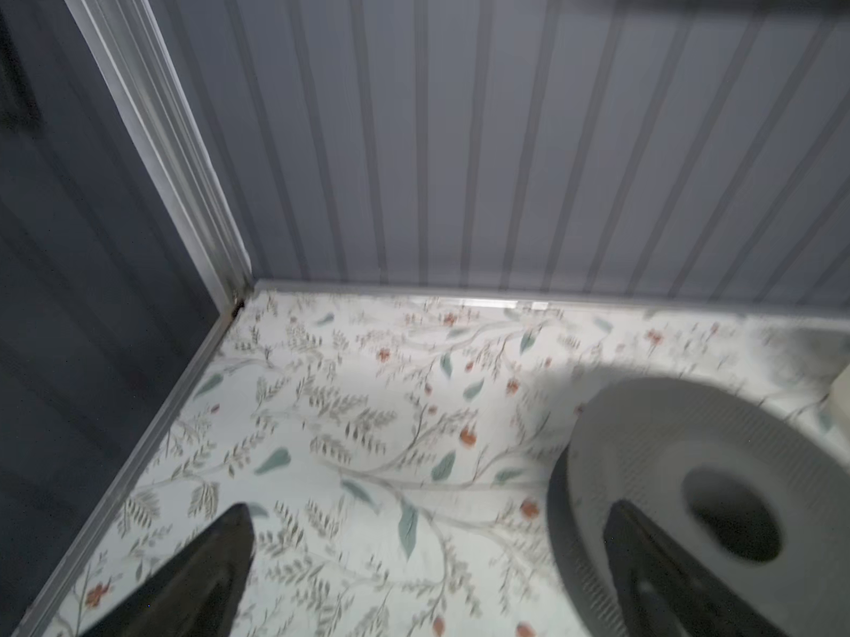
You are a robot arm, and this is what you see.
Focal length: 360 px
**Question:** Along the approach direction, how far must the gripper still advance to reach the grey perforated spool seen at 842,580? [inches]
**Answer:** 2.2 inches along the approach axis.

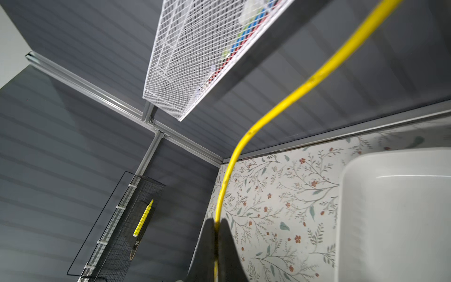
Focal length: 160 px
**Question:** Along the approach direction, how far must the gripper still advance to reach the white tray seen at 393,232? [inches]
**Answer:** 3.9 inches along the approach axis.

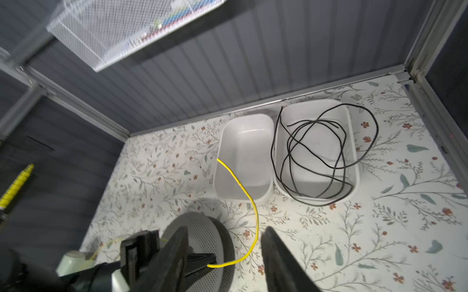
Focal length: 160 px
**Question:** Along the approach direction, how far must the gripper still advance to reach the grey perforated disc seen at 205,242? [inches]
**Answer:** 7.2 inches along the approach axis.

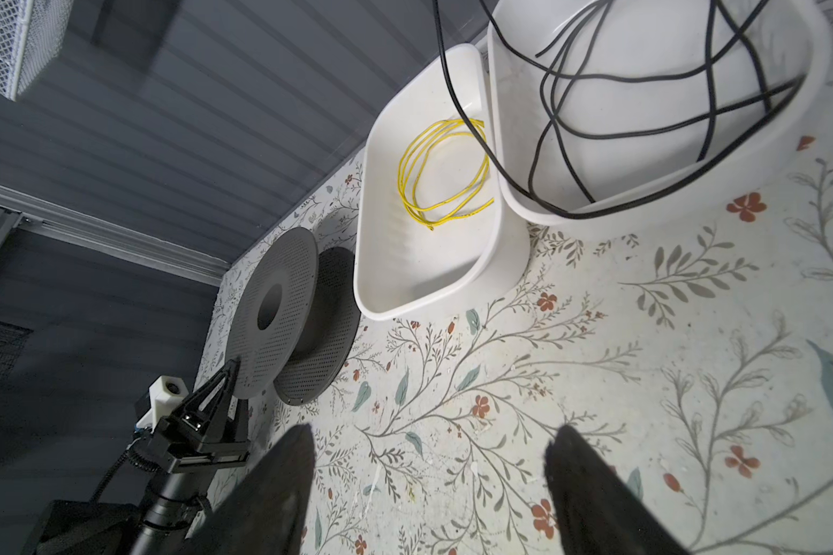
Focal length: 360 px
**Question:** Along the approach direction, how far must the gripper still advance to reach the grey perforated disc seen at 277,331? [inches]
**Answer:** 10.3 inches along the approach axis.

